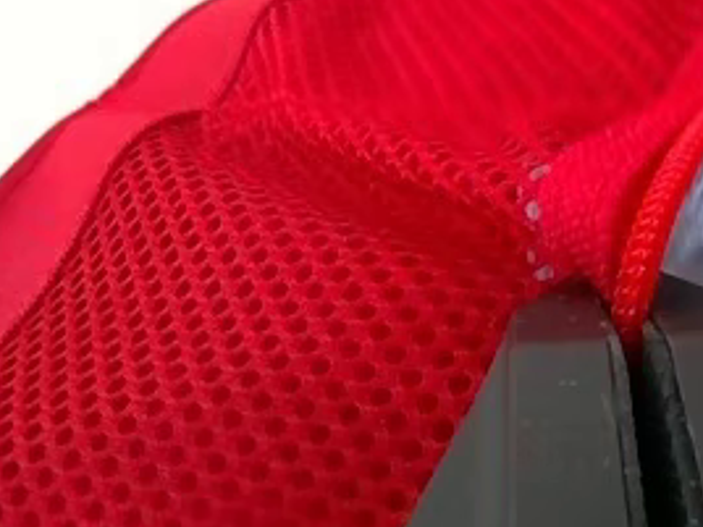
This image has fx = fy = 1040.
Is it the case that point x=305, y=384 is closer to the camera than point x=35, y=242?
A) No
B) Yes
B
Point x=680, y=381 is less than 4 centimetres from camera, true?
A) No
B) Yes
A
How far is point x=226, y=352 away from point x=242, y=439?
1 centimetre.
Point x=347, y=258 and point x=552, y=224: which of them is farther from the lens?
A) point x=347, y=258
B) point x=552, y=224
A
How far away does point x=242, y=439 sit from the point where this was shot?
A) 7 centimetres
B) 12 centimetres
B
